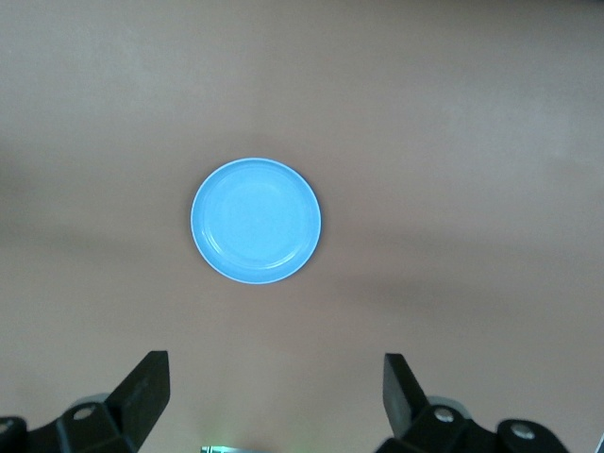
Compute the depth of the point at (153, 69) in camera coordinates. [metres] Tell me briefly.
The point at (153, 69) sits about 0.524 metres away.
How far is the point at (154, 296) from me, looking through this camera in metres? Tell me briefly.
That's 0.607 metres.
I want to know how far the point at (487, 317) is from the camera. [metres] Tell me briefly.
Depth: 0.634 metres.
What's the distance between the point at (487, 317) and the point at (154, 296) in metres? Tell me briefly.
My estimate is 0.573 metres.
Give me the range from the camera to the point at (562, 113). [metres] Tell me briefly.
I'd say 0.557 metres.
